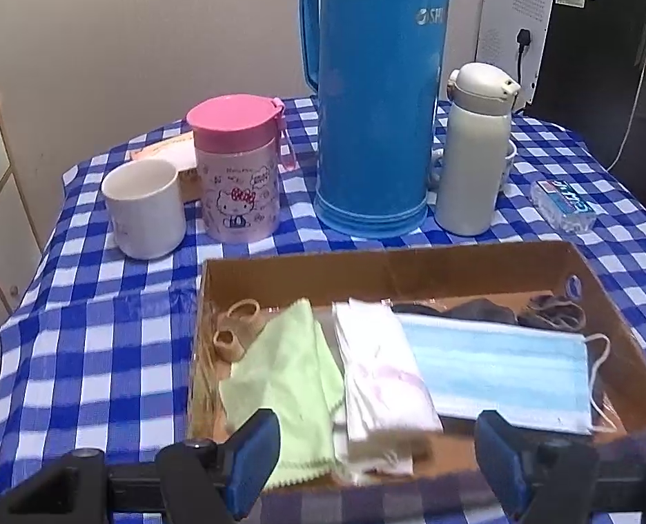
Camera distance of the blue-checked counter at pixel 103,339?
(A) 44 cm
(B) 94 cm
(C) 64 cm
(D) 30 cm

(A)

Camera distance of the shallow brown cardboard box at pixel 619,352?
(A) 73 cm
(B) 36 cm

(B)

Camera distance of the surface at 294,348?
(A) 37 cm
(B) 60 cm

(A)

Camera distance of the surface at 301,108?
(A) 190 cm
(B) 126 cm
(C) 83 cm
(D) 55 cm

(C)

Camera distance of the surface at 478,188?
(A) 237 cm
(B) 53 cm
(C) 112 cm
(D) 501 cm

(B)

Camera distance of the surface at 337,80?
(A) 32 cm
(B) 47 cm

(B)

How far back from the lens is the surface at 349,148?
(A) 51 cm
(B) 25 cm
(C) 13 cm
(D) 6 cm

(A)

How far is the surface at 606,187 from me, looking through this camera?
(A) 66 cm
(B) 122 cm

(A)

